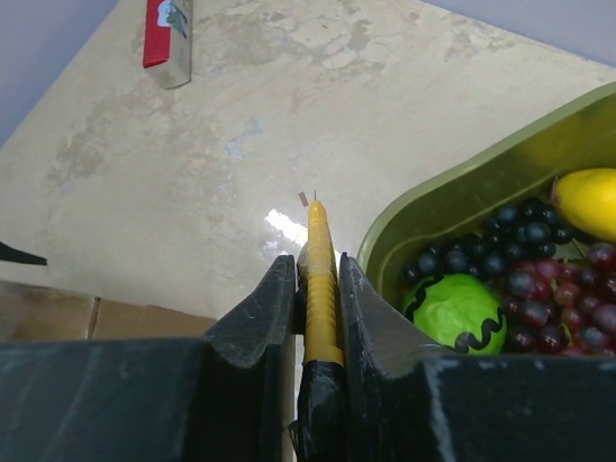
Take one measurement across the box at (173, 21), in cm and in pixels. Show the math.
Physical size ≈ 6.1 cm
Opposite edges: (145, 21), (190, 22)
Apparent size = sqrt((190 - 145)^2 + (22 - 21)^2) = 45 px
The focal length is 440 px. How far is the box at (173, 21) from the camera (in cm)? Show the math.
Distance from the camera = focal length * physical size / apparent size = 440 * 6.1 / 45 = 59.6 cm
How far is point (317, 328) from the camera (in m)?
0.106
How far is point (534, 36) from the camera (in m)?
0.491
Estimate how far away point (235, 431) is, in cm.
5.7
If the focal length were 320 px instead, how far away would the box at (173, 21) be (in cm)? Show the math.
Distance from the camera = focal length * physical size / apparent size = 320 * 6.1 / 45 = 43.4 cm
